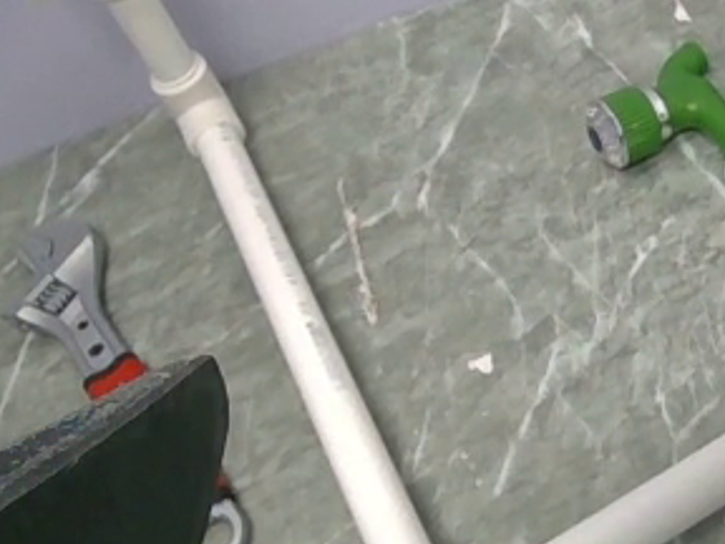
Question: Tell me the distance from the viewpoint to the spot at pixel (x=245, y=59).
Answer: About 0.709 m.

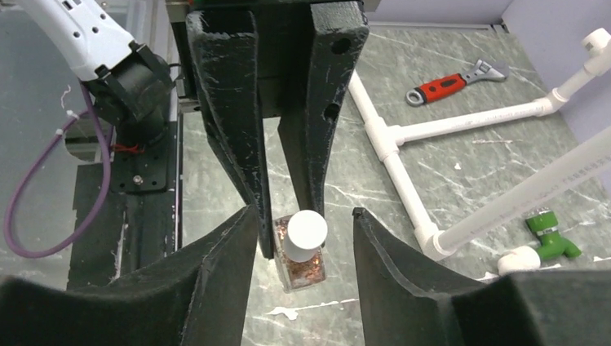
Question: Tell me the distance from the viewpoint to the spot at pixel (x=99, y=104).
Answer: About 0.409 m.

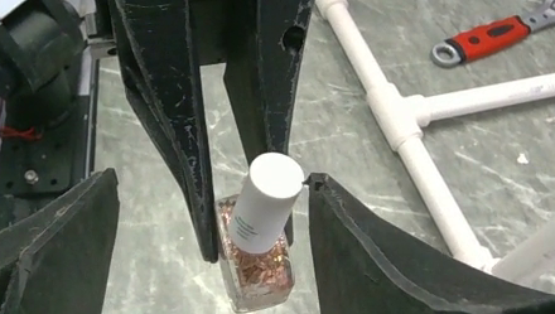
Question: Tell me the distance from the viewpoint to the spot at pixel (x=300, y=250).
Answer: About 0.503 m.

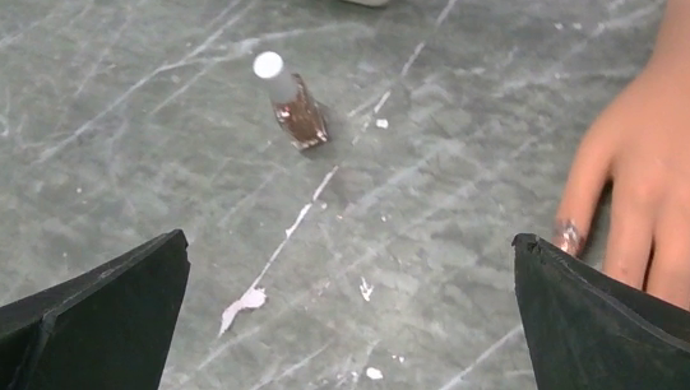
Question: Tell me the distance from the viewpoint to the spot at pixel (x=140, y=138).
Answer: About 0.379 m.

